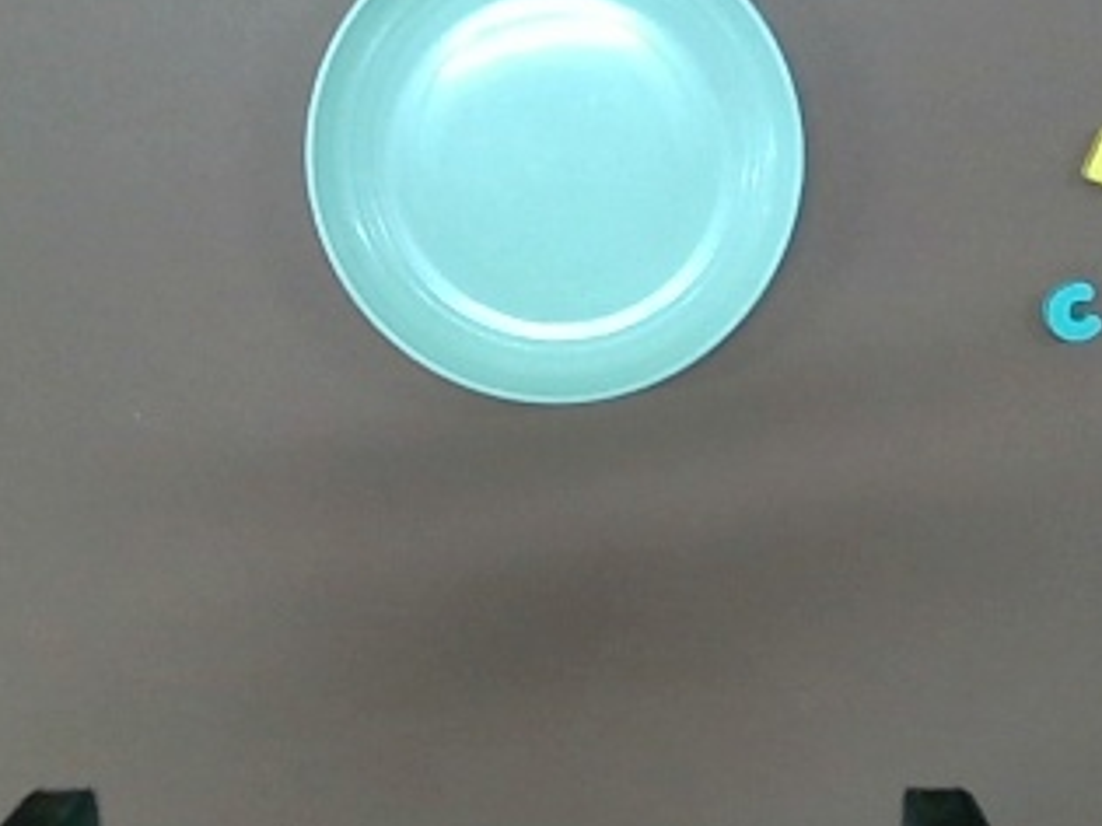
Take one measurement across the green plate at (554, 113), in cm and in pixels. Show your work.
Real size: about 19.7 cm
Edges: (309, 154), (802, 154)
Size in pixels = 802 - 309 = 493 px
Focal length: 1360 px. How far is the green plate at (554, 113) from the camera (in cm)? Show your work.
Depth = focal length * real size / size in pixels = 1360 * 19.7 / 493 = 54.3 cm
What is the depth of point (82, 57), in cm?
55.7
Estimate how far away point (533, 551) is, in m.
0.59
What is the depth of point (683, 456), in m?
0.58
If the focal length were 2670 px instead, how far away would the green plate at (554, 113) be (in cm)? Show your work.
Depth = focal length * real size / size in pixels = 2670 * 19.7 / 493 = 106.7 cm
